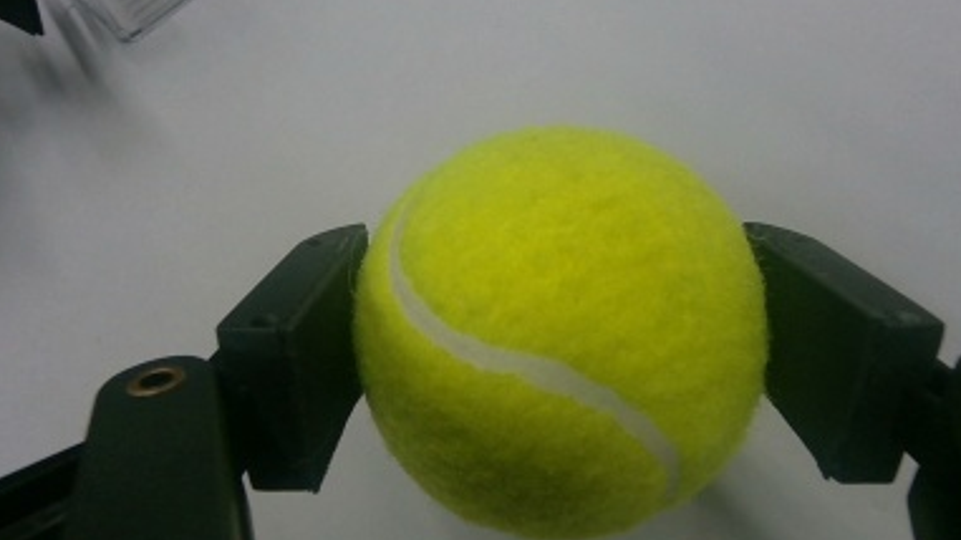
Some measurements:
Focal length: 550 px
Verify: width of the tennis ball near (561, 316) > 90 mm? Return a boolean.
False
